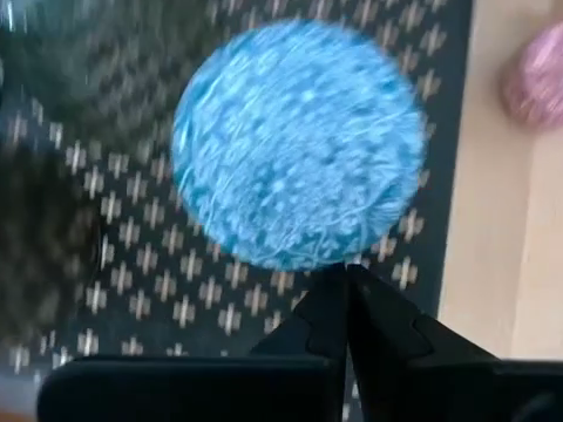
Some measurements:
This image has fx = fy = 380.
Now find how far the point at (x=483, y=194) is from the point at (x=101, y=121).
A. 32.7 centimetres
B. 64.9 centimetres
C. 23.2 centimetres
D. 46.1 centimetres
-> C
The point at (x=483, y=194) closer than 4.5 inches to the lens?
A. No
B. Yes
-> A
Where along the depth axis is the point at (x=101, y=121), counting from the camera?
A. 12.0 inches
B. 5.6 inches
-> B
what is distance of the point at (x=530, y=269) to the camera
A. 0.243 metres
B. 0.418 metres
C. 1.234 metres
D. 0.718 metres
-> A
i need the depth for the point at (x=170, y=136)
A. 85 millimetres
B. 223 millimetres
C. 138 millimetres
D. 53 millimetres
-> C
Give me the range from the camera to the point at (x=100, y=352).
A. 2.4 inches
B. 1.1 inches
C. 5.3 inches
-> C
